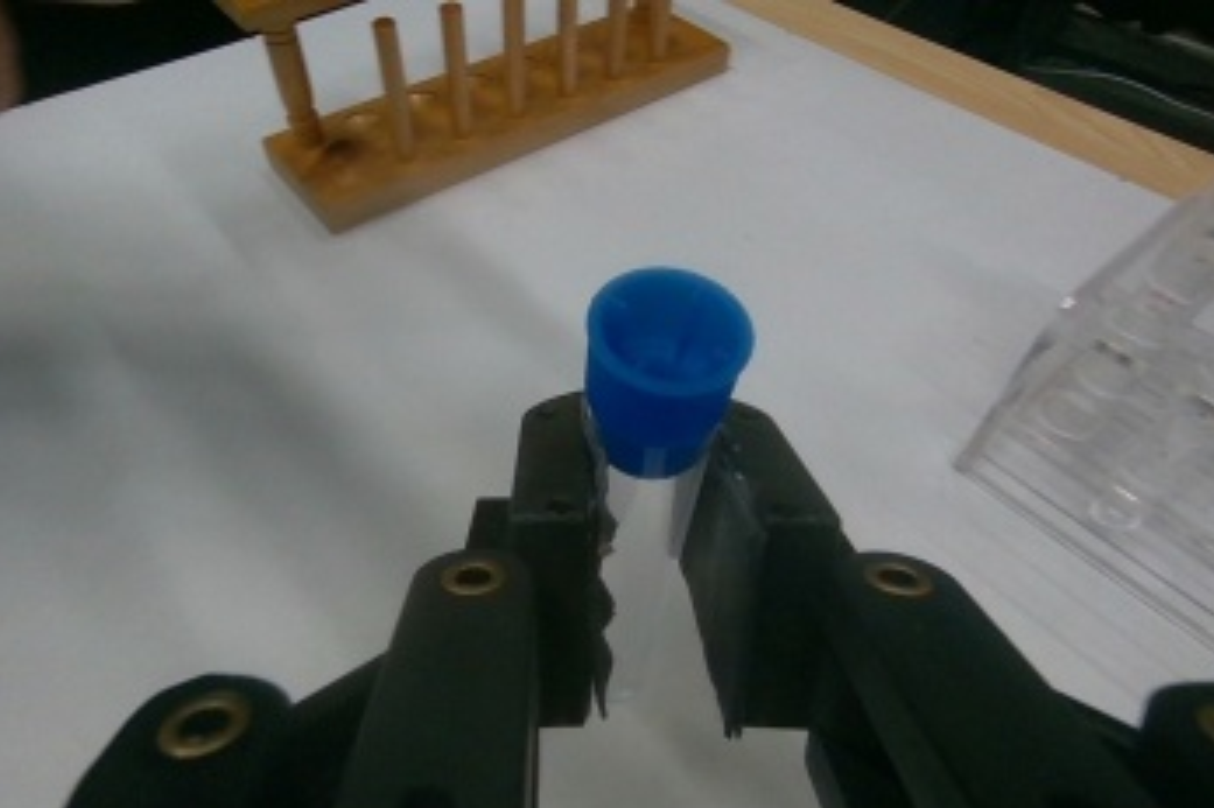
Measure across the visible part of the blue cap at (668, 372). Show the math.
Actual size ≈ 2.2 cm
Endpoints: (662, 479), (675, 269)
Apparent size = √((675 − 662)² + (479 − 269)²) = 210 px
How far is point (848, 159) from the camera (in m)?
0.36
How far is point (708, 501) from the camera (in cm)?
8.8
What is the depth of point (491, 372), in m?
0.28
